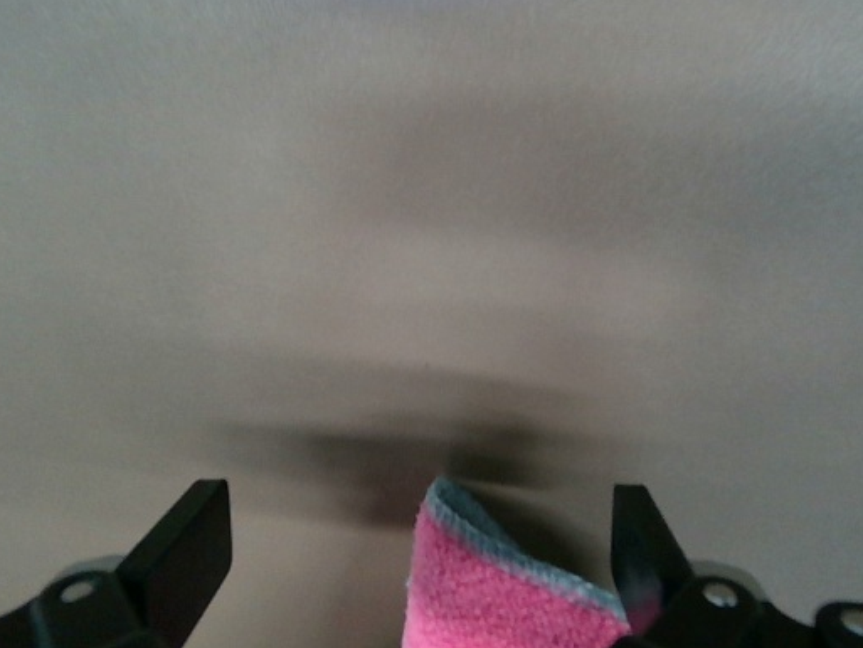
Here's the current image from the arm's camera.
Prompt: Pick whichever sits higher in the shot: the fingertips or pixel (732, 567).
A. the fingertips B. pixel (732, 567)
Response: A

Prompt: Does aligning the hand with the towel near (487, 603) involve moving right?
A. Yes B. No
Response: A

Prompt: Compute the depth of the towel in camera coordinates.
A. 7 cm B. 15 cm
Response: B

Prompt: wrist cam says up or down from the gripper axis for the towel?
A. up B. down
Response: B

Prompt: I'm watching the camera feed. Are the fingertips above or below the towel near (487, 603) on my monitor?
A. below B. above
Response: B

